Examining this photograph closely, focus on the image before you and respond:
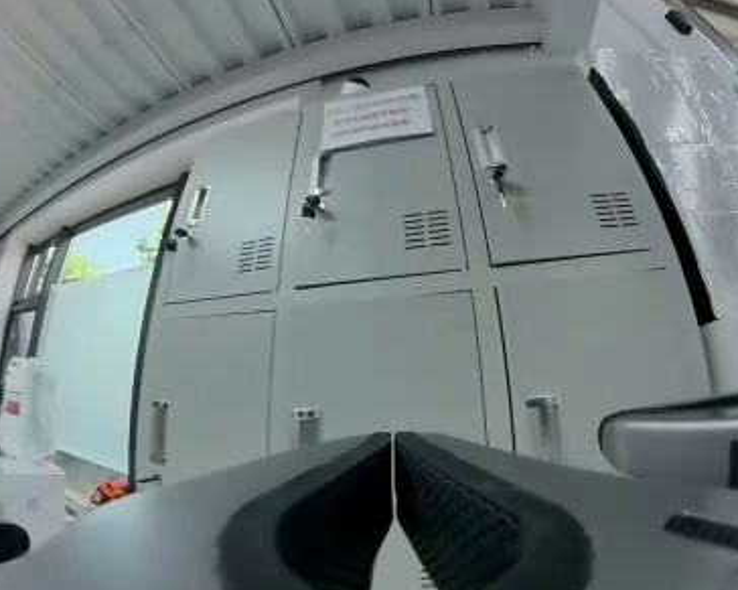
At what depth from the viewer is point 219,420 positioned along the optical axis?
1.371ft

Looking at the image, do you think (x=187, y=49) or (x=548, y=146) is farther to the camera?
(x=187, y=49)

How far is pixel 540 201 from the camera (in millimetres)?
397

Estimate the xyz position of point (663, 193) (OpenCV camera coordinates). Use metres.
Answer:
(0.506, -0.174, 0.379)

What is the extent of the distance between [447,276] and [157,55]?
6.480 ft

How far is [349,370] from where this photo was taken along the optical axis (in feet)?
1.29

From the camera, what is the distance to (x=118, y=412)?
138.3cm

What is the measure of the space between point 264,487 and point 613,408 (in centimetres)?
39.6

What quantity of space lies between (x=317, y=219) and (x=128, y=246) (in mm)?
2128

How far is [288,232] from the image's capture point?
0.49m

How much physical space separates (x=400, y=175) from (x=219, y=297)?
1.185ft

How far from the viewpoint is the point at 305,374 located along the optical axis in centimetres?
40.7

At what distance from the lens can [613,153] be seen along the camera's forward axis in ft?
1.28

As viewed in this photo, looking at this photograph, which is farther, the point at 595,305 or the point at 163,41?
the point at 163,41

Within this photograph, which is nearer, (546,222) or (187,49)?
(546,222)

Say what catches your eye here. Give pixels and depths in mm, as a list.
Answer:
- white paper sign (374, 116): 534 mm

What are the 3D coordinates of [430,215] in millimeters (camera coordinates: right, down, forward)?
(91, -117, 436)

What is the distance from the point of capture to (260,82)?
1313 millimetres
